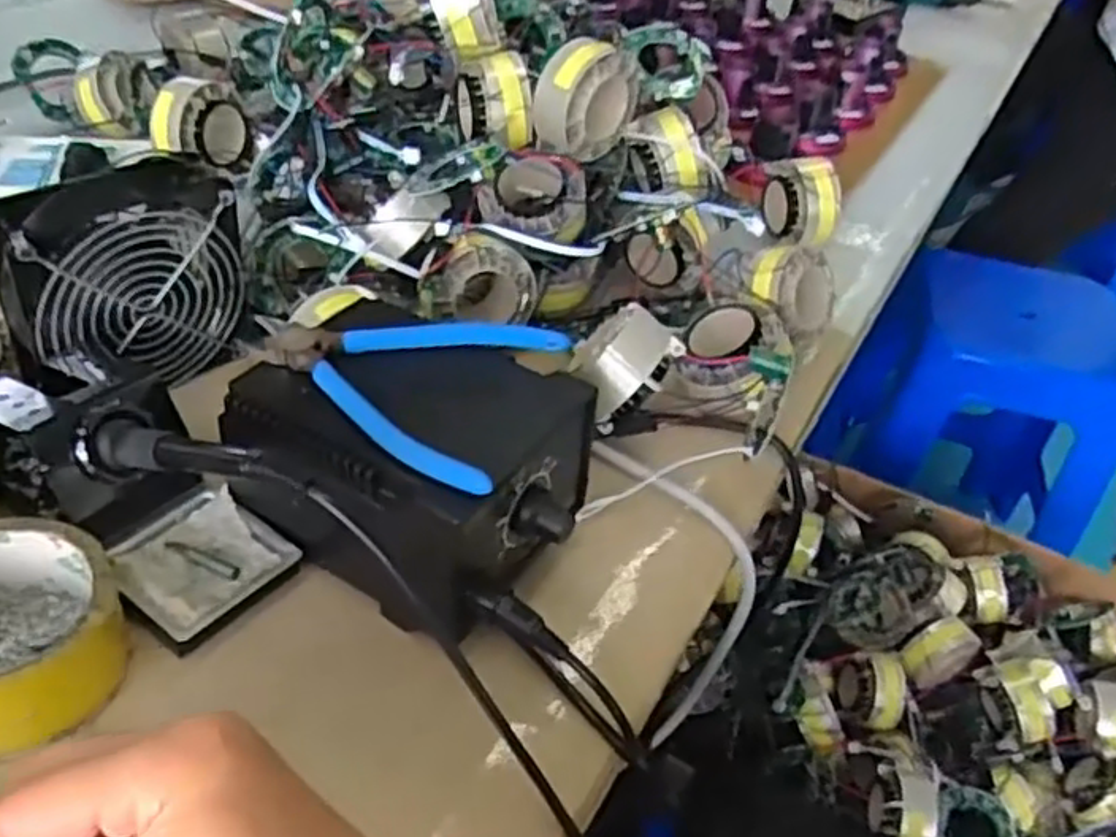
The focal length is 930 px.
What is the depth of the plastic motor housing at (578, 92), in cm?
56.9
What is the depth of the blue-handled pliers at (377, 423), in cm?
42.1
